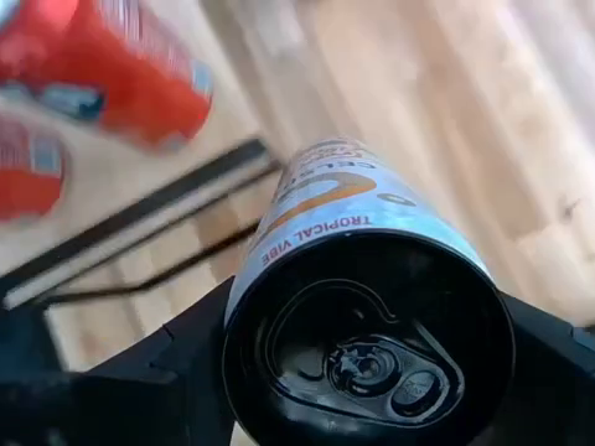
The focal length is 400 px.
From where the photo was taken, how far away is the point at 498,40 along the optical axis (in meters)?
0.349

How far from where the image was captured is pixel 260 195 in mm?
390

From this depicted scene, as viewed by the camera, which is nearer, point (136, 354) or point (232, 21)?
point (136, 354)

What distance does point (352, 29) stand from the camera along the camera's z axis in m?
0.380

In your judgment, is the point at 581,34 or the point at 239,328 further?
the point at 581,34

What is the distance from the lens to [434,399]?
2.94 inches

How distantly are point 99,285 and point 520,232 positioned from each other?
0.408 metres

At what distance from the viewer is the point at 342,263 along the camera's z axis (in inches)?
2.87

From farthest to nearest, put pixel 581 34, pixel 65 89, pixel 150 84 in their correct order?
1. pixel 581 34
2. pixel 150 84
3. pixel 65 89

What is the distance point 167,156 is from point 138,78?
0.234ft

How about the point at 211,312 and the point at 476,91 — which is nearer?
the point at 211,312

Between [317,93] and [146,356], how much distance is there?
0.353 metres

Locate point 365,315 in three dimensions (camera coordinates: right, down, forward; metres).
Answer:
(0.013, 0.017, 0.074)

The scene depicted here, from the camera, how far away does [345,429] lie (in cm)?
7.6

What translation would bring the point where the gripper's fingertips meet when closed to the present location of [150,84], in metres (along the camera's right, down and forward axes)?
(-0.084, -0.081, 0.076)

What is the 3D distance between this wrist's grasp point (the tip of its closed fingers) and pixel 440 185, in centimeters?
27.4

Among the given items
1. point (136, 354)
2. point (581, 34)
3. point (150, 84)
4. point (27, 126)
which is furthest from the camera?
point (581, 34)

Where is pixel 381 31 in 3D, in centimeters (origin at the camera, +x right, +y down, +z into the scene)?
(7.9, -18.1, 37.4)

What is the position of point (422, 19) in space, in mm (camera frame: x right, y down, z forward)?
(116, -190, 366)

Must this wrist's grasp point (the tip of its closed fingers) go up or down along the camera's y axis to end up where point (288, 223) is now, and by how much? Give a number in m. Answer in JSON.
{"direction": "up", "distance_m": 0.019}

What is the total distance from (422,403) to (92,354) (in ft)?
1.401

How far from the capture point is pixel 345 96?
378mm

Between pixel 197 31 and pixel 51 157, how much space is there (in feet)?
0.383

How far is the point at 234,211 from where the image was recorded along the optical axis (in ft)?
1.297

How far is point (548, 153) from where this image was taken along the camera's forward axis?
334mm

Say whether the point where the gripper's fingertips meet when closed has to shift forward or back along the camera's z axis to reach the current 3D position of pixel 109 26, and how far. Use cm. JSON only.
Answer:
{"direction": "forward", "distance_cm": 4.5}

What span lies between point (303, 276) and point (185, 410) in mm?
29
